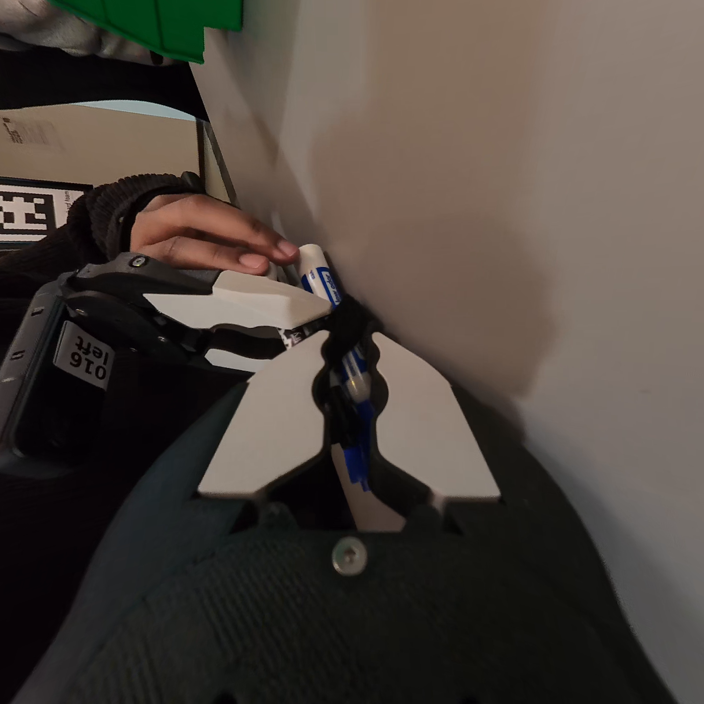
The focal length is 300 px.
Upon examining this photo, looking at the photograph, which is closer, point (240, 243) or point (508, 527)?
point (508, 527)

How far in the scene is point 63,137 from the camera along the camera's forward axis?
2744 millimetres

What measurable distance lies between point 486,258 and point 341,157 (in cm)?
9.2

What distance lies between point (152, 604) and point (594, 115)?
121 mm

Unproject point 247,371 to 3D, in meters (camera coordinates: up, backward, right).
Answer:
(-0.014, -0.204, -0.072)

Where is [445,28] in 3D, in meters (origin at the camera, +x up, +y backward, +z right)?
(0.092, -0.084, 0.027)

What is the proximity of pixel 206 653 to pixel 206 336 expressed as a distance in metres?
0.188

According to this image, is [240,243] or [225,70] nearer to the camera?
[240,243]

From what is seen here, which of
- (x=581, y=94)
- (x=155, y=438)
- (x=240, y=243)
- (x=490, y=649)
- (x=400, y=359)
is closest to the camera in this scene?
(x=490, y=649)

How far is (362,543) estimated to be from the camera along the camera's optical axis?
52 mm

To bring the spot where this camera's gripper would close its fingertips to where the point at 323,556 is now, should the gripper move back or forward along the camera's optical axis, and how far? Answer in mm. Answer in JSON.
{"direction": "back", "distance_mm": 95}

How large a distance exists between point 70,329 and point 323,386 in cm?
16.7

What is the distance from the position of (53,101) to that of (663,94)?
114.5cm

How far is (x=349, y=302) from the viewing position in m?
0.148

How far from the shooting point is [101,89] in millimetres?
716

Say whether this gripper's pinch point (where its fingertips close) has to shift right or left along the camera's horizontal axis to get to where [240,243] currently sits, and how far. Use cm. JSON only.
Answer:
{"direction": "left", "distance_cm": 5.9}

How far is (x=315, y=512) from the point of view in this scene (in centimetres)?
27.9

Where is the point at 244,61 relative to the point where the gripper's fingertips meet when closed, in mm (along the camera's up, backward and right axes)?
(197, -61, -75)

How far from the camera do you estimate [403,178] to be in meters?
0.110

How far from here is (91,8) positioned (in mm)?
161

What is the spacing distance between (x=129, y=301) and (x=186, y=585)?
0.504 feet

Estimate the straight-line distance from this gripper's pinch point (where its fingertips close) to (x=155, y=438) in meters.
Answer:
0.261

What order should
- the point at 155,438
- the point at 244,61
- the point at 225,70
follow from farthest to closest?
the point at 155,438 → the point at 225,70 → the point at 244,61

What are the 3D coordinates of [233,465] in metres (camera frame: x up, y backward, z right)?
(-0.027, -0.069, -0.028)

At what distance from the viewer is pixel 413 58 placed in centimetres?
9.5

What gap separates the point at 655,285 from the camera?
60 mm

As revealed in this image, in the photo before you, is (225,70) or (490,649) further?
(225,70)
